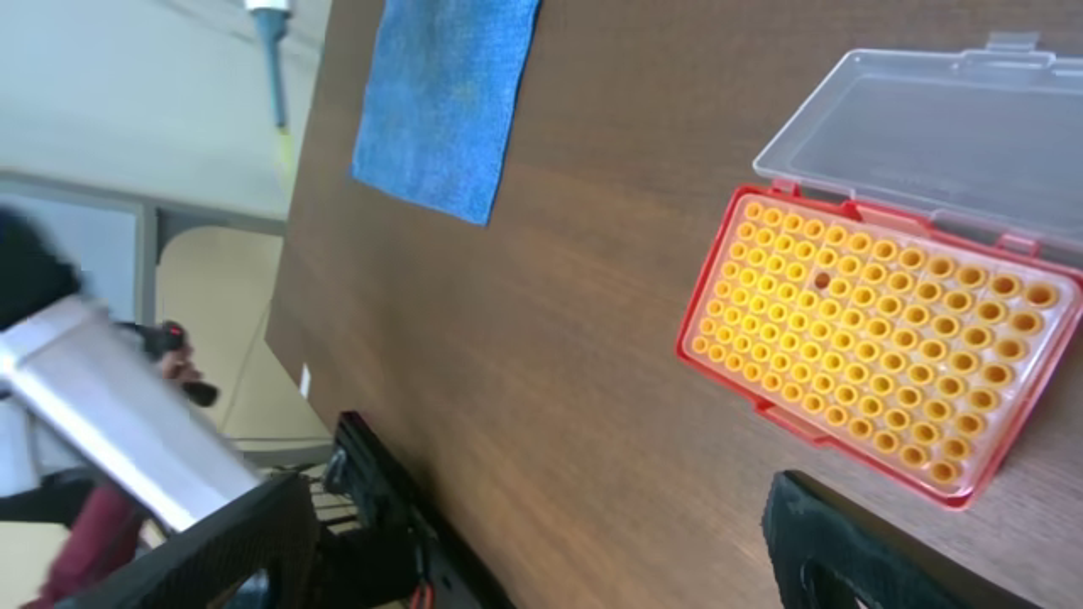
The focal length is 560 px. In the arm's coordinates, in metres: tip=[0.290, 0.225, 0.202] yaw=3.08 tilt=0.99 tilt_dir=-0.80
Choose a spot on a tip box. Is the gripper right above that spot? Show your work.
Tip box: at (880, 357)
Spot straight below the gripper: (857, 428)
Error right in the image ≈ 0.007 m
Error up in the image ≈ 0.027 m
Image right, in the arm's axes = (cos(yaw), sin(yaw)) = (cos(3.08), sin(3.08)) = (-0.998, 0.062)
Image up, in the arm's axes = (-sin(yaw), cos(yaw)) = (-0.062, -0.998)
Move = error right × image right + error up × image up = 0.007 × (-0.998, 0.062) + 0.027 × (-0.062, -0.998) = (-0.009, -0.027) m
Target = tip + move = (0.290, 0.225) + (-0.009, -0.027) = (0.281, 0.198) m
Length of the move = √((-0.009)² + (-0.027)²) = 0.028 m
Lined up (within 0.02 m)? 0.028 ≥ 0.02, so no
